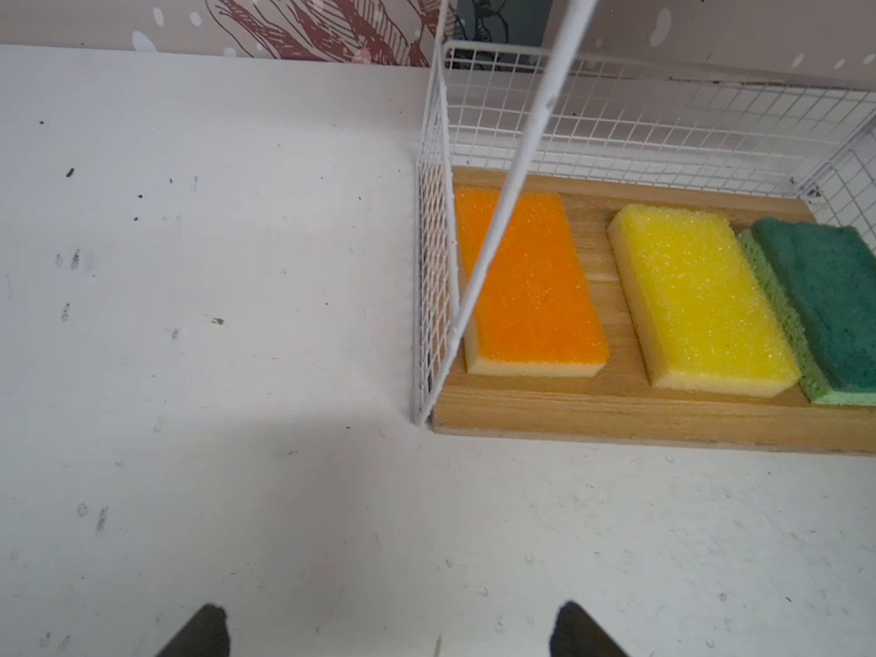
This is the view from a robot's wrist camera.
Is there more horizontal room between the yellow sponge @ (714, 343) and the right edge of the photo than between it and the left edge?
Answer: No.
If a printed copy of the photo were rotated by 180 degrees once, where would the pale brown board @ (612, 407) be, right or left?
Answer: Left.
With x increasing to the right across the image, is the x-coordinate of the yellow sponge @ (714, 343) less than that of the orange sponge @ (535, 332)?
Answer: No.
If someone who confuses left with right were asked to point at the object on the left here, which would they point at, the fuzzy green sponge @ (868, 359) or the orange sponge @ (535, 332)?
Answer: The fuzzy green sponge.
